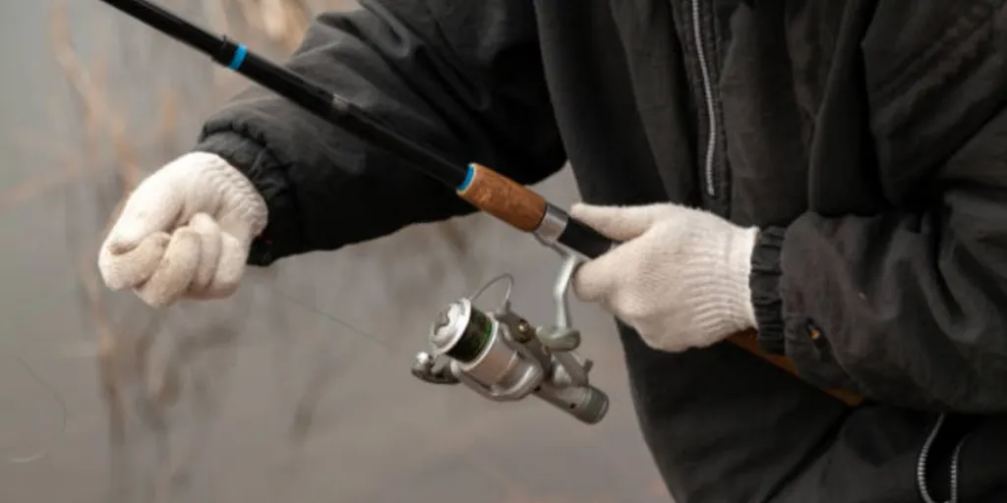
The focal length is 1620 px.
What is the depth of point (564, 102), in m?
1.221
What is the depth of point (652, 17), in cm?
113.9
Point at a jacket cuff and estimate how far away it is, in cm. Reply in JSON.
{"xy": [266, 186], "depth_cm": 117.1}
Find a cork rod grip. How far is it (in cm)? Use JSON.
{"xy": [786, 363], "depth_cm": 112.9}
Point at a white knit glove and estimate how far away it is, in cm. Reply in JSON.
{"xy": [671, 273], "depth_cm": 110.0}
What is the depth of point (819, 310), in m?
1.025
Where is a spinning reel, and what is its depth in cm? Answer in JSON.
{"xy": [512, 353], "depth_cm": 110.9}
